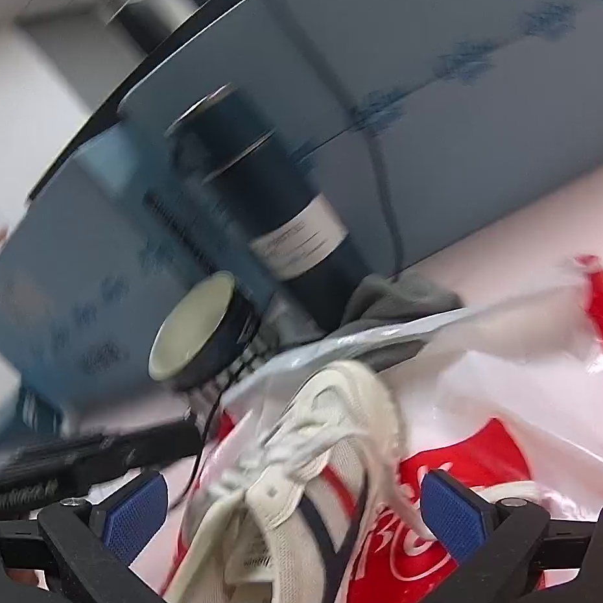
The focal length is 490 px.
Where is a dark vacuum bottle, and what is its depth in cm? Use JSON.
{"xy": [221, 137], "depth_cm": 30.5}
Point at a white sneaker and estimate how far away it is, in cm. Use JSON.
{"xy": [279, 541], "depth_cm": 18.6}
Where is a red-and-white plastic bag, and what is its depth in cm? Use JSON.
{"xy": [556, 389], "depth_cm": 23.2}
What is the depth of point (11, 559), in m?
0.081
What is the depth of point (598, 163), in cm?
35.3
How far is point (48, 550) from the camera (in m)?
0.083
